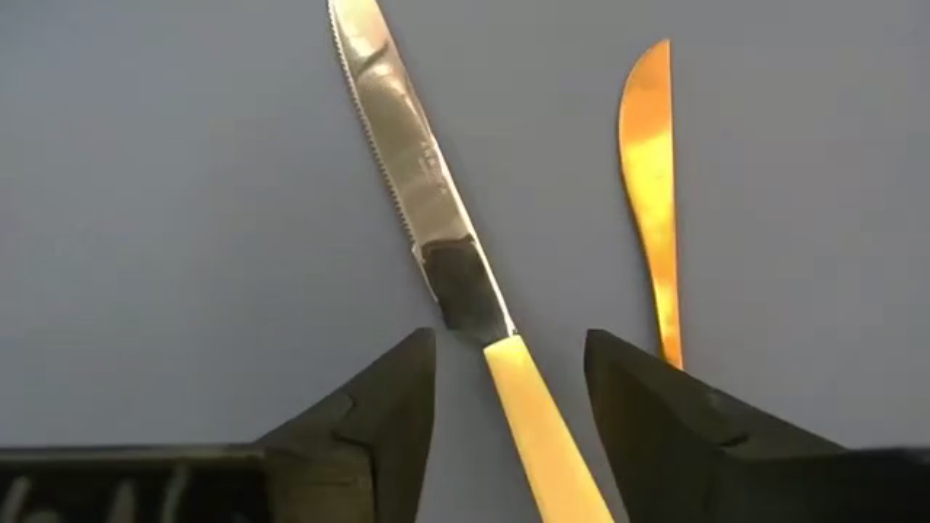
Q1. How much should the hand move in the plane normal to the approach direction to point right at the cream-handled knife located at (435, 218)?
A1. 1.9cm left / 2.7cm up

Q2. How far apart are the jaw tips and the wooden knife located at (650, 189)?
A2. 5.7cm

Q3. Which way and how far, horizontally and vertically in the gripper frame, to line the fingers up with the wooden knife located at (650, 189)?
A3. 3.8cm right / 3.2cm up

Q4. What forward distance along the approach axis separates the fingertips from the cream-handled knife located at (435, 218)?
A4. 1.7cm

